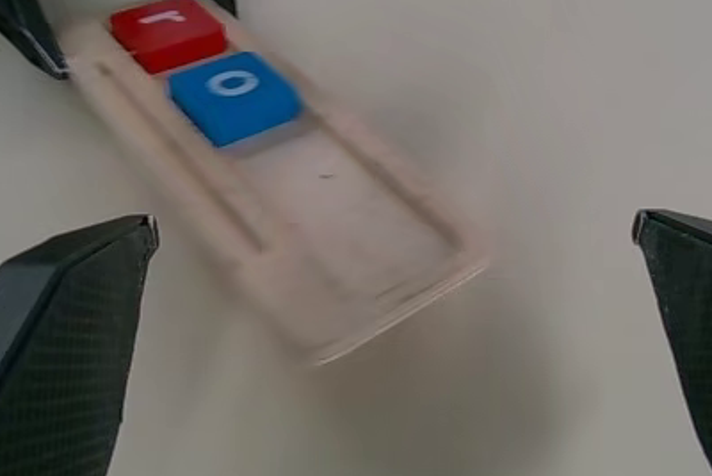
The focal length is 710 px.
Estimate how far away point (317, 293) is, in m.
0.164
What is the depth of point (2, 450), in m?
0.061
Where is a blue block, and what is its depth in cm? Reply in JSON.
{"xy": [235, 97], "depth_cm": 20.8}
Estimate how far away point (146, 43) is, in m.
0.224
